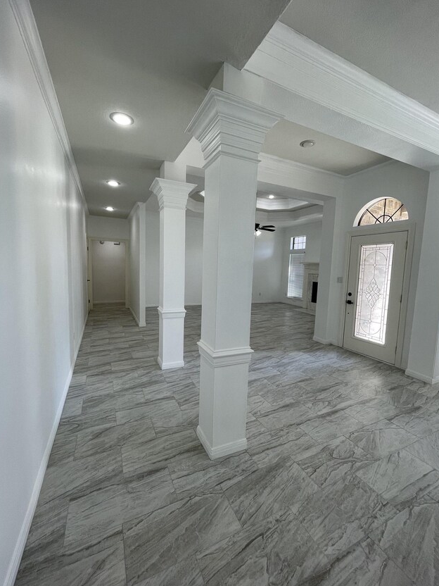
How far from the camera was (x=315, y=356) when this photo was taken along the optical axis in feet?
13.2

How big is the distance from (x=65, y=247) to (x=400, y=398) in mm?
4139

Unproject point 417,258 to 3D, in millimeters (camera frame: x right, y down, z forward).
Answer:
(2714, -475, 3368)

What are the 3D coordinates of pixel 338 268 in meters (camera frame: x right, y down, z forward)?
(2.17, -0.44, 4.50)

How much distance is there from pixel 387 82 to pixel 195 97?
1598 mm

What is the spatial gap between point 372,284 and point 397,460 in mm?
2742

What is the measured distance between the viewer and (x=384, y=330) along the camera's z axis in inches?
149

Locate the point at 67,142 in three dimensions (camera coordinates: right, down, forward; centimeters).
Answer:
(-162, -160, 265)

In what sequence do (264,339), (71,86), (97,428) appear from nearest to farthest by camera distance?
(71,86)
(97,428)
(264,339)

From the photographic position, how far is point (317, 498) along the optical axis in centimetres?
154

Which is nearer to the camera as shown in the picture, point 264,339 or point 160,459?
point 160,459

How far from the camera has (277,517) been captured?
1413 millimetres

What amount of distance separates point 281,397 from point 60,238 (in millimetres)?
2845

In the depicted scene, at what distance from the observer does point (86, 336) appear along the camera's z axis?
4793 millimetres

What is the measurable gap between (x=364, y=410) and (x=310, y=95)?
114 inches

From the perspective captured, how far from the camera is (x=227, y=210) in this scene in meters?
1.65

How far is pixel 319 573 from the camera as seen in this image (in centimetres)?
115

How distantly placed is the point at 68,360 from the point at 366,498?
121 inches

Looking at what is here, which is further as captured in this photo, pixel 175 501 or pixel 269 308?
pixel 269 308

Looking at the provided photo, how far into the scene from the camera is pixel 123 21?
1295mm

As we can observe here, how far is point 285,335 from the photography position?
5319 mm

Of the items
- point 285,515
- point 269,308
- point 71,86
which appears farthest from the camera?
point 269,308
